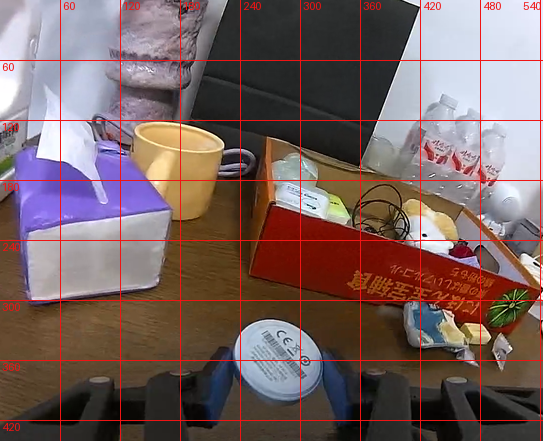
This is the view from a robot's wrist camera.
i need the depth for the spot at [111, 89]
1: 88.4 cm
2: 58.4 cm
2

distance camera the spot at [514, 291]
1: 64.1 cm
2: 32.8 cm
2

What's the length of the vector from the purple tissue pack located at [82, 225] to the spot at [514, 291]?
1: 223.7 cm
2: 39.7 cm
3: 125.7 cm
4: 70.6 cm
2

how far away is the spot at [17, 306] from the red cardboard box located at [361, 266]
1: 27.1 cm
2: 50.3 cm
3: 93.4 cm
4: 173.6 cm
1

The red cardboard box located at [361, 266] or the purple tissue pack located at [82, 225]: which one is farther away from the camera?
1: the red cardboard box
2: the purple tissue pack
1

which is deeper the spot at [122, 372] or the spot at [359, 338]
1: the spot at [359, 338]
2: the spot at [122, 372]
1

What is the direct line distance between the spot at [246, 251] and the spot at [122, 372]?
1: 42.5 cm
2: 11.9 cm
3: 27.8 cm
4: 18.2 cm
4

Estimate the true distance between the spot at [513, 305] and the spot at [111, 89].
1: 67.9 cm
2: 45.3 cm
1

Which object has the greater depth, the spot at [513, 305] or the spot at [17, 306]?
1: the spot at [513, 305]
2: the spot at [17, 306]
1

